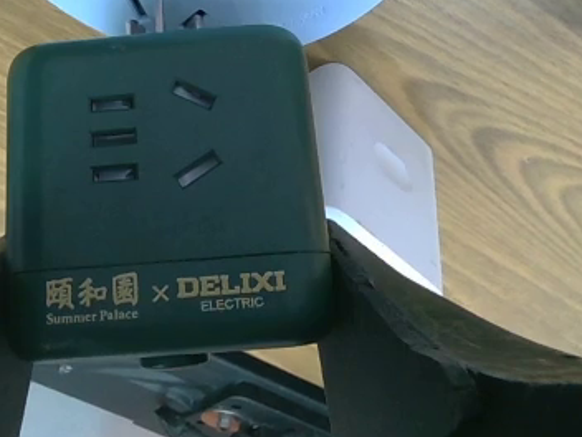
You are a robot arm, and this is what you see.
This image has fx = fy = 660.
Swinging the camera to the right, is the dark green cube adapter lost from view earlier or later than the middle of the current shot?
=> earlier
Suppose you trimmed away the left half of the picture. Would most of the dark green cube adapter remain?
=> no
